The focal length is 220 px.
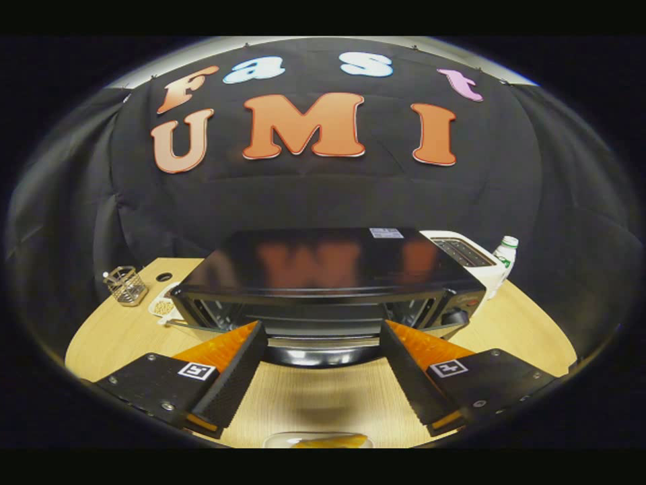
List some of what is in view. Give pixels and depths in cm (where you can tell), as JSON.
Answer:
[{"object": "white slot toaster", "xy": [469, 256], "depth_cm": 38.6}, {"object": "small wire mesh basket", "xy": [125, 285]}, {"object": "green label", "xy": [505, 254], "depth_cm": 39.2}, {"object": "light wooden round table", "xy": [526, 324]}, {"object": "white plate", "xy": [163, 306], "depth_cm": 41.8}]

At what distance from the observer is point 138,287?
0.463m

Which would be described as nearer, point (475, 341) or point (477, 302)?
point (477, 302)

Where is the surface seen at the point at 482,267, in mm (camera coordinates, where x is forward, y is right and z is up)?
(329, 297, -49)

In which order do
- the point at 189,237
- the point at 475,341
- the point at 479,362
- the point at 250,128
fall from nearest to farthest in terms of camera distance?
the point at 479,362 < the point at 475,341 < the point at 250,128 < the point at 189,237

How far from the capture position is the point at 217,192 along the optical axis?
31.12 inches

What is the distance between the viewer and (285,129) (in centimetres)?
67.6

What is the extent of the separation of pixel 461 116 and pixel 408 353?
37.62 inches

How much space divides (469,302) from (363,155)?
66.4 centimetres

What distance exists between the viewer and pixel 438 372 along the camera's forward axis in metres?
0.069

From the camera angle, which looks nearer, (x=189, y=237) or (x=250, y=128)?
(x=250, y=128)

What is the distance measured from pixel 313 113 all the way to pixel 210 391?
0.828 meters

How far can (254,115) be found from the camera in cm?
64.5

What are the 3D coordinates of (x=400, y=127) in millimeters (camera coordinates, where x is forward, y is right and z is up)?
(654, 276, 475)

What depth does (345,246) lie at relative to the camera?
0.325m

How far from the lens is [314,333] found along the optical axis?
30.9cm

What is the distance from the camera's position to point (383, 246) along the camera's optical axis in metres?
0.328

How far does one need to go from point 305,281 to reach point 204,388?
0.176m
